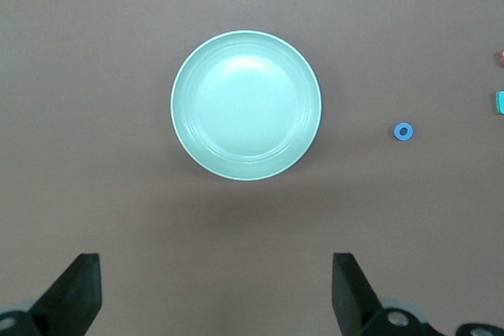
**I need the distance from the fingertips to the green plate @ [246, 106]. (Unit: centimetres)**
37.8 centimetres

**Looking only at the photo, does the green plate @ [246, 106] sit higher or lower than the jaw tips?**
higher

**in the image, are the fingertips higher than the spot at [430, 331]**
yes

